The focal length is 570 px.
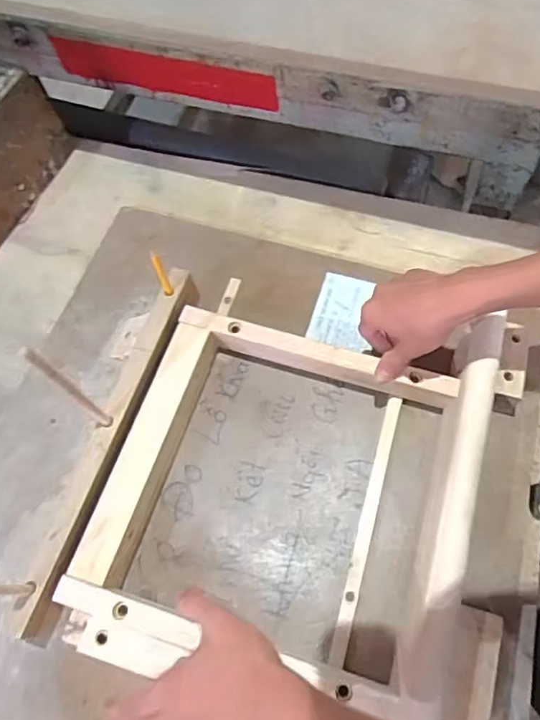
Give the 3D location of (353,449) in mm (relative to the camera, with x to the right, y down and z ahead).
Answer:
(87, 91, 605)

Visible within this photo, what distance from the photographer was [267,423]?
62.4 centimetres

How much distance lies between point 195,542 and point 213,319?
0.720 ft

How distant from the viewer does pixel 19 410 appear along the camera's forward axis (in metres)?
0.660

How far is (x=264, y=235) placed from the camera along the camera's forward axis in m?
0.723

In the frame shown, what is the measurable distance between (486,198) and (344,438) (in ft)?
1.423

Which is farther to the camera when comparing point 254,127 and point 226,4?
point 254,127

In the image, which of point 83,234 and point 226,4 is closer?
point 226,4

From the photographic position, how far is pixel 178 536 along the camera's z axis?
58.9cm

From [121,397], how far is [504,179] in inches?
22.49

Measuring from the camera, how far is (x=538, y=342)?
24.72 inches

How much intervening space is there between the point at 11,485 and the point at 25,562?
0.087 m

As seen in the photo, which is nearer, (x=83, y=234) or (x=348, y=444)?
(x=348, y=444)

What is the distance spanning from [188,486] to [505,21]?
0.552 meters

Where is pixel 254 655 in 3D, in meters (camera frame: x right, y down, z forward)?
(-0.009, 0.207, 0.436)

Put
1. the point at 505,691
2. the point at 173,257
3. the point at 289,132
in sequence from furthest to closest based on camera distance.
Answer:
the point at 289,132 → the point at 173,257 → the point at 505,691

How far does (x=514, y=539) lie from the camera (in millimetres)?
567

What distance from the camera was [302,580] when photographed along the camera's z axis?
563mm

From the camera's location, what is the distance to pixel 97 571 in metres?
0.532

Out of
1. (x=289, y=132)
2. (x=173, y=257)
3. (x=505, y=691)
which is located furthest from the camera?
(x=289, y=132)

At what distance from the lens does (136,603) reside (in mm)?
522

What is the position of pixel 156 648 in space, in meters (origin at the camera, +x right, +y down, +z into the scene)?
(-0.089, 0.229, 0.502)

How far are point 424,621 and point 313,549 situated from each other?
0.133 m
